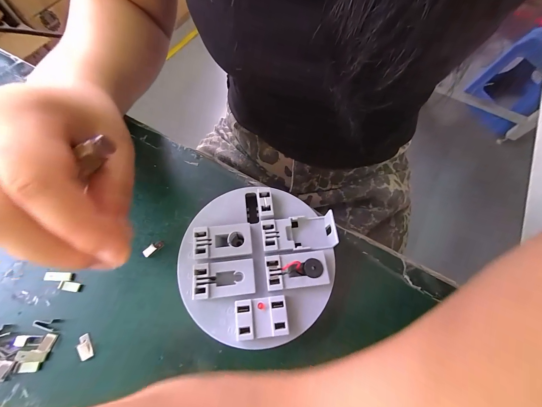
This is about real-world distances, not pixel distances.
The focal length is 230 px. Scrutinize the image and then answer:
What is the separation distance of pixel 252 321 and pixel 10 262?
0.177m

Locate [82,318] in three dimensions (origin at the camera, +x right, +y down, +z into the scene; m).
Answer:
(-0.124, 0.076, 0.151)

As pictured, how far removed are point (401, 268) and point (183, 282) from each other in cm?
15.3

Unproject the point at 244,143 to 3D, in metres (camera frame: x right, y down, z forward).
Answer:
(-0.042, -0.093, 0.355)

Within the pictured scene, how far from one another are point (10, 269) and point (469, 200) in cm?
168.9

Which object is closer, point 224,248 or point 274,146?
point 224,248

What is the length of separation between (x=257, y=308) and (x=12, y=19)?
1.567m

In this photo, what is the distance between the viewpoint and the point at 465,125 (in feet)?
4.435

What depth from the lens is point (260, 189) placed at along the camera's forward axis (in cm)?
16.2

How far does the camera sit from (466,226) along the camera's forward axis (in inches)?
48.65

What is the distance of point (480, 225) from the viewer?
117.4 cm

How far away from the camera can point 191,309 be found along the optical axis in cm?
14.2

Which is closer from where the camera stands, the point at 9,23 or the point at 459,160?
the point at 9,23

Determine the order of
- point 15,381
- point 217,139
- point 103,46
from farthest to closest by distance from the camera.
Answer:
point 217,139 → point 103,46 → point 15,381

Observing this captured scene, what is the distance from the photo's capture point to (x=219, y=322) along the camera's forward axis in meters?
0.139

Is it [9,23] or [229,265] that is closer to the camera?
[229,265]

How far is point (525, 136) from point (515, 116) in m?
0.109

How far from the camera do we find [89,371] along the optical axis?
139 millimetres

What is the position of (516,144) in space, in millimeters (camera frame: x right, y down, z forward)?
(1221, -294, 1138)

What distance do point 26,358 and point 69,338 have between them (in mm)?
22

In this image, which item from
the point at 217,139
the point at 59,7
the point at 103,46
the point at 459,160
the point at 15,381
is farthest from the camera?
the point at 459,160

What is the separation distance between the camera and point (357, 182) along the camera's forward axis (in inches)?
13.31

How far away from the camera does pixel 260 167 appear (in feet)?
1.182
